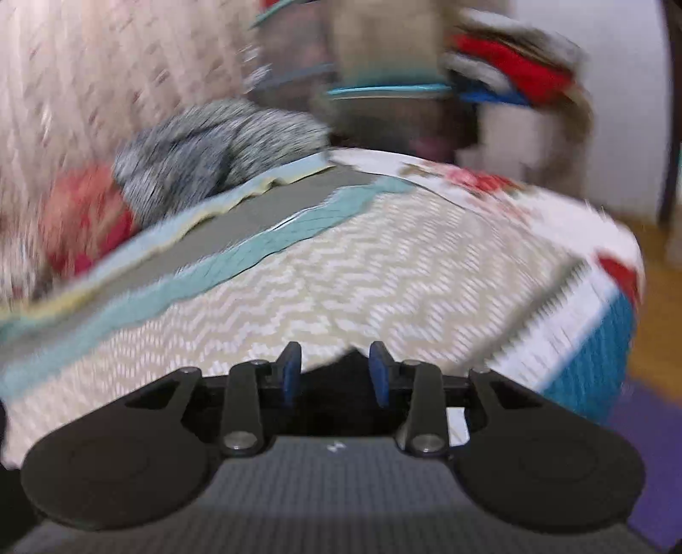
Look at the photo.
estimated depth of the spot at pixel column 411, row 329: 25.0 centimetres
real distance the spot at pixel column 551, row 140 to the spot at pixel column 423, row 177: 25.9 centimetres
the spot at pixel column 416, row 431 distance to camera: 5.8 centimetres
distance from the spot at pixel column 411, row 329 to the spot at pixel column 402, row 400: 17.0 centimetres
less depth (the spot at pixel column 421, row 27 vs the spot at pixel column 328, row 290): the spot at pixel column 328, row 290
distant one of the spot at pixel column 402, row 400, the spot at pixel column 551, row 140: the spot at pixel column 551, row 140
estimated depth of the spot at pixel column 423, row 177: 51.0 centimetres
